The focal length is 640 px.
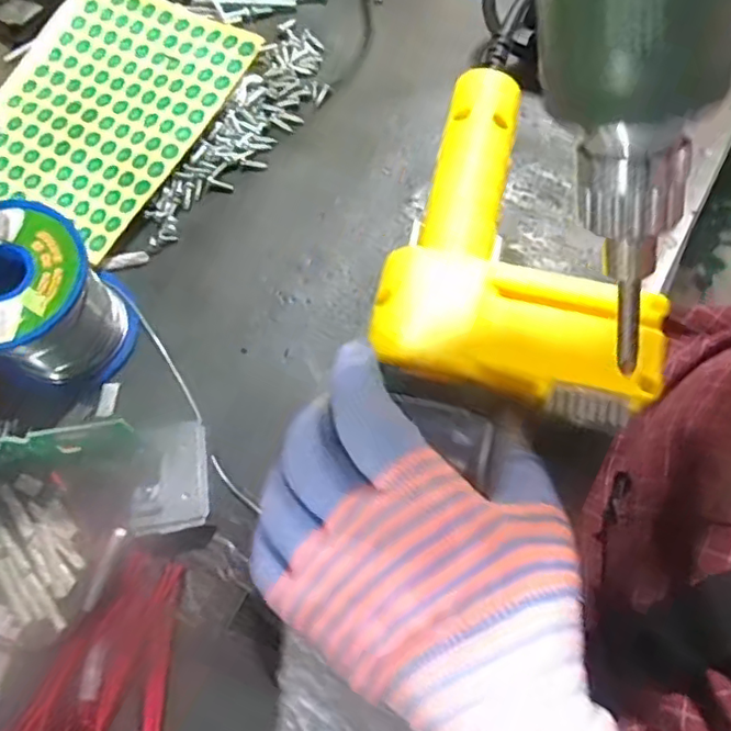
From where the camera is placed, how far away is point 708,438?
32.3cm

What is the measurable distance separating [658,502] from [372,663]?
8.12 inches

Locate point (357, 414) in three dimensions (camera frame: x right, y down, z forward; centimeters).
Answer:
(-0.3, 1.7, 22.7)

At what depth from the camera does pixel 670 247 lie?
1.001 ft

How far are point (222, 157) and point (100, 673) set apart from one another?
248mm

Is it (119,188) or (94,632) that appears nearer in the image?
(94,632)

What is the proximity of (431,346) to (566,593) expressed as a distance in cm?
9.9

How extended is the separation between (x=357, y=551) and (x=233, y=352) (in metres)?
0.130

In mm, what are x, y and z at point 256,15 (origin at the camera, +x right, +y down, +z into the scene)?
(-64, -207, 376)

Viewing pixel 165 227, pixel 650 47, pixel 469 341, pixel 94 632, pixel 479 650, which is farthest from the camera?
pixel 165 227

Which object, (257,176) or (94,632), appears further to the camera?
(257,176)

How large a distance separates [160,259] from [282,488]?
156 millimetres

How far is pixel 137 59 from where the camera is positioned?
0.365 metres

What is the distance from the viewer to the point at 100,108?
35.9 cm

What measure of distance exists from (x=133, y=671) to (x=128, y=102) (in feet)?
0.935

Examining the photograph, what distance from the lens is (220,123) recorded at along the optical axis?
34.8cm

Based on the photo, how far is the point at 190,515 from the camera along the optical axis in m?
0.271

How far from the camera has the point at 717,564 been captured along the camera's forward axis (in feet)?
0.924

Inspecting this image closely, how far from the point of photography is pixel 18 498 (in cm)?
29.6

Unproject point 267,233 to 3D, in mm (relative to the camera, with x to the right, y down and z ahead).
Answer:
(-50, -68, 327)

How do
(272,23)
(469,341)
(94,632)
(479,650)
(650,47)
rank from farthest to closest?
(272,23)
(94,632)
(469,341)
(479,650)
(650,47)

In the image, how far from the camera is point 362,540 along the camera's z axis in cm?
20.9

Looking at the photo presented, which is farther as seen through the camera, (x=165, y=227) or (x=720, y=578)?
(x=165, y=227)
